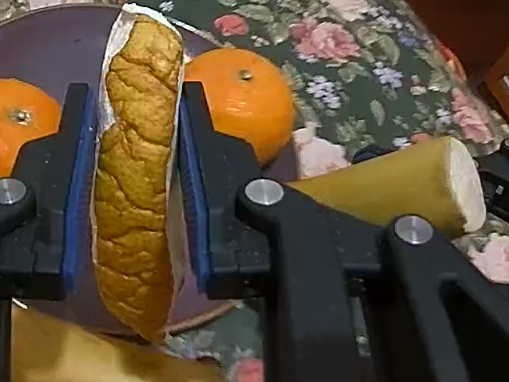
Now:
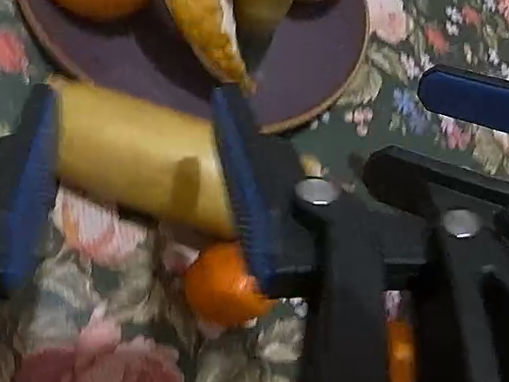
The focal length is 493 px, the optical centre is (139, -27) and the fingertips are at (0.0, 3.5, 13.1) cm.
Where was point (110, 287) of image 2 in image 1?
out of view
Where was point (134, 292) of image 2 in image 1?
out of view
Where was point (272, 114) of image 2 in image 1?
[188, 311]
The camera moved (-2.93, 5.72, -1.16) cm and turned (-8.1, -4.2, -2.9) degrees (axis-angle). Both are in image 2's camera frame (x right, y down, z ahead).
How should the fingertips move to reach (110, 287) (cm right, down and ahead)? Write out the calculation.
Same point in image 1: out of view, so can't triangulate
Depth ≈ 14.7 cm
Right of the camera ≈ -1.0 cm
Down from the camera ≈ 11.0 cm
Offset = (right, down, depth) - fingertips = (-1.0, 11.0, 14.7) - (0.0, 3.5, 13.1) = (-1.0, 7.5, 1.6) cm
If I closed now, would that point be between the fingertips? no
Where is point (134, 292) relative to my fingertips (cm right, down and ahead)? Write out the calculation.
Same point in image 1: out of view, so can't triangulate
Depth ≈ 14.7 cm
Right of the camera ≈ -0.2 cm
Down from the camera ≈ 11.2 cm
Offset = (right, down, depth) - fingertips = (-0.2, 11.2, 14.7) - (0.0, 3.5, 13.1) = (-0.2, 7.7, 1.6) cm
If I closed now, would that point be between the fingertips? no
